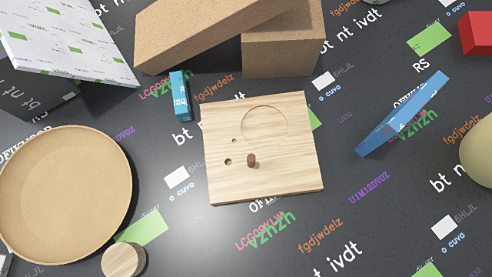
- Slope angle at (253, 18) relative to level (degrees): 90 deg
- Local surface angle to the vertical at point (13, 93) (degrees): 0 deg
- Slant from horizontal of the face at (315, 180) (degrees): 0 deg
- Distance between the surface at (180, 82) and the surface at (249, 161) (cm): 12cm
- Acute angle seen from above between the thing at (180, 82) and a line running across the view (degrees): 79 deg
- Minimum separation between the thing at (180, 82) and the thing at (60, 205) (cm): 7cm
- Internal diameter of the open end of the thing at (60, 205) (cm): 14cm
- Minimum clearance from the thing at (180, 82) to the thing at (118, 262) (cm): 14cm
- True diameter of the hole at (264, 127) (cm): 5cm
